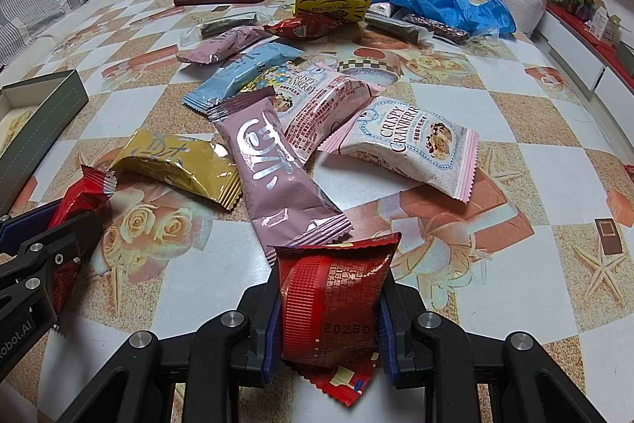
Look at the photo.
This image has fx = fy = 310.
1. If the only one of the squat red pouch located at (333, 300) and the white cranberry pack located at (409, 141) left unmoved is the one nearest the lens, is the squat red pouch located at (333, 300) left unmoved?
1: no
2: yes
2
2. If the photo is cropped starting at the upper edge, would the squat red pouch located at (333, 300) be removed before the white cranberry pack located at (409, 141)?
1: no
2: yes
1
